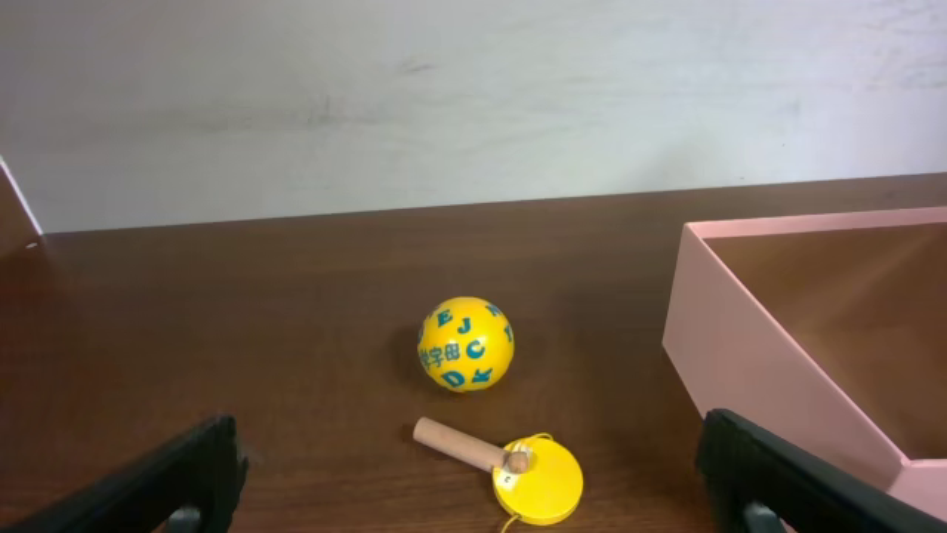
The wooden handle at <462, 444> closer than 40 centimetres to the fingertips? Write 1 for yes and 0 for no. 1
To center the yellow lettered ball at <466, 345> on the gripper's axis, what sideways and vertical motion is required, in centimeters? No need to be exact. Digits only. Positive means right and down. [-1, 11]
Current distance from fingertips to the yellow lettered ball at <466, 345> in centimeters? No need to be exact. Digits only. 22
